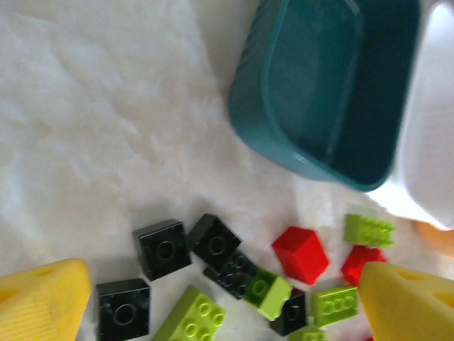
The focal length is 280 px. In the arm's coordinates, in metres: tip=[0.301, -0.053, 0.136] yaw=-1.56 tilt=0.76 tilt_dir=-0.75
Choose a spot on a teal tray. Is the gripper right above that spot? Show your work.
Teal tray: pixel (326, 85)
Spot straight below the gripper: (133, 232)
Gap right in the picture ≈ 0.202 m
Gap up in the picture ≈ 0.142 m
Picture right, in the arm's axes = (cos(yaw), sin(yaw)) = (cos(-1.56), sin(-1.56)) = (0.011, -1.000)
Picture up, in the arm's axes = (-sin(yaw), cos(yaw)) = (1.000, 0.011)
Move = gap right × picture right + gap up × picture up = 0.202 × (0.011, -1.000) + 0.142 × (1.000, 0.011) = (0.144, -0.200) m
Target = tip + move = (0.301, -0.053) + (0.144, -0.200) = (0.445, -0.253) m
Distance to move = √(0.144² + (-0.200)²) = 0.246 m
Lined up (within 0.02 m)? 0.246 ≥ 0.02, so no
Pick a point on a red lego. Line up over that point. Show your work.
Red lego: pixel (302, 254)
Spot straight below the gripper: (133, 232)
Gap right in the picture ≈ 0.138 m
Gap up in the picture ≈ -0.026 m
Picture right, in the arm's axes = (cos(yaw), sin(yaw)) = (cos(-1.56), sin(-1.56)) = (0.011, -1.000)
Picture up, in the arm's axes = (-sin(yaw), cos(yaw)) = (1.000, 0.011)
Move = gap right × picture right + gap up × picture up = 0.138 × (0.011, -1.000) + (-0.026) × (1.000, 0.011) = (-0.024, -0.138) m
Target = tip + move = (0.301, -0.053) + (-0.024, -0.138) = (0.277, -0.191) m
Distance to move = √((-0.024)² + (-0.138)²) = 0.140 m
Lined up to begin with (within 0.02 m)? 0.140 ≥ 0.02, so no
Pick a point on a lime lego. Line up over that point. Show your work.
Lime lego: pixel (189, 320)
Spot straight below the gripper: (133, 232)
Gap right in the picture ≈ 0.039 m
Gap up in the picture ≈ -0.064 m
Picture right, in the arm's axes = (cos(yaw), sin(yaw)) = (cos(-1.56), sin(-1.56)) = (0.011, -1.000)
Picture up, in the arm's axes = (-sin(yaw), cos(yaw)) = (1.000, 0.011)
Move = gap right × picture right + gap up × picture up = 0.039 × (0.011, -1.000) + (-0.064) × (1.000, 0.011) = (-0.064, -0.040) m
Target = tip + move = (0.301, -0.053) + (-0.064, -0.040) = (0.237, -0.093) m
Distance to move = √((-0.064)² + (-0.040)²) = 0.075 m
Lined up to begin with (within 0.02 m)? 0.075 ≥ 0.02, so no
